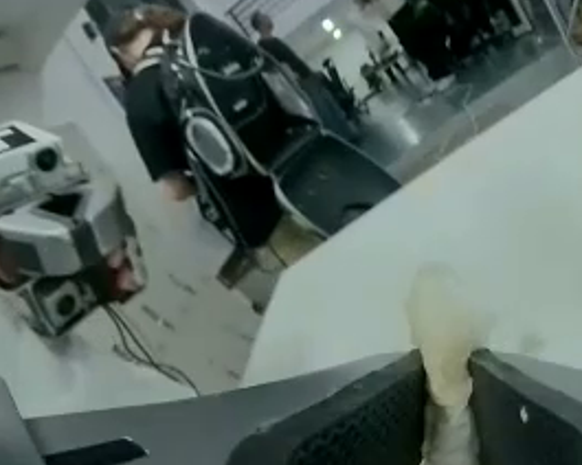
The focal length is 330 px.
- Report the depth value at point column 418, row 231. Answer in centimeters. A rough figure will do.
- 27 centimeters.
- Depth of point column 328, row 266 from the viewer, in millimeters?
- I'd estimate 366 millimeters.
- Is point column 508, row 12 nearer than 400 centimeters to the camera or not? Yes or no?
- Yes.
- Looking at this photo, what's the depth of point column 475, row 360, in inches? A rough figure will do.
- 4 inches or so.
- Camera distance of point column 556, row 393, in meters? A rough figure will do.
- I'd say 0.06 meters.
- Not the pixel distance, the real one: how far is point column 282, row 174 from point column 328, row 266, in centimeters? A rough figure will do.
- Around 54 centimeters, point to point.
